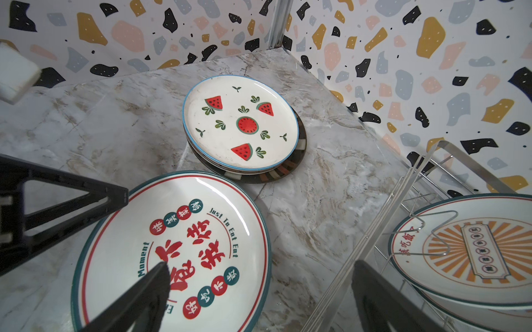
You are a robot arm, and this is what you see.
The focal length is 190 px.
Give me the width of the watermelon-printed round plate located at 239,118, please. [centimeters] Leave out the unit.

20.2

